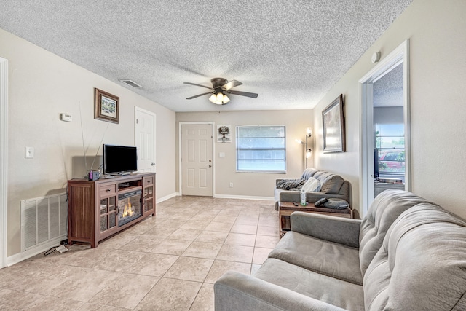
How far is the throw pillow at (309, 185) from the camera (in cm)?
332.3
